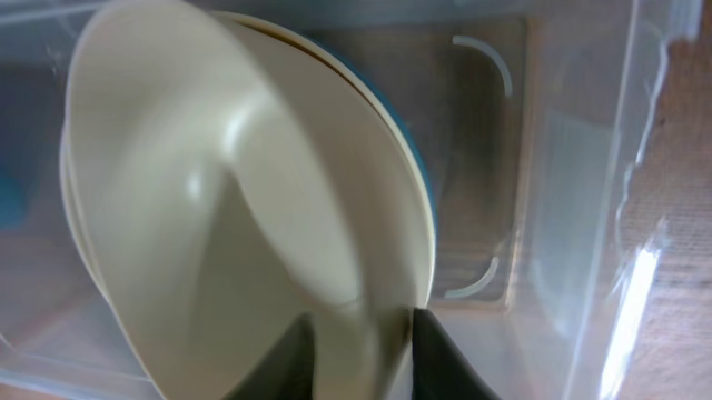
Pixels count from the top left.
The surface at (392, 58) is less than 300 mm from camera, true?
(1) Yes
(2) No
(1) Yes
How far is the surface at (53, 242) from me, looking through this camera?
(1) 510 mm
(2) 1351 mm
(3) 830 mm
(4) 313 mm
(4) 313 mm
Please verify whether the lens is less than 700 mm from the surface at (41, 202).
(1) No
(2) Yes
(2) Yes
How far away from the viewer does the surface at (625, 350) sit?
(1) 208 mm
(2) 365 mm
(1) 208 mm
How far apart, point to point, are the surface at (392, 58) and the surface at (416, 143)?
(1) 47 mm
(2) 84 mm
(1) 47 mm
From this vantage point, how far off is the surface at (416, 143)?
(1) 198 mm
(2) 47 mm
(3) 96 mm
(1) 198 mm
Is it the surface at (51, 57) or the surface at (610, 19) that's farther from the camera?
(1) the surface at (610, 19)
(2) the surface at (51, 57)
(2) the surface at (51, 57)
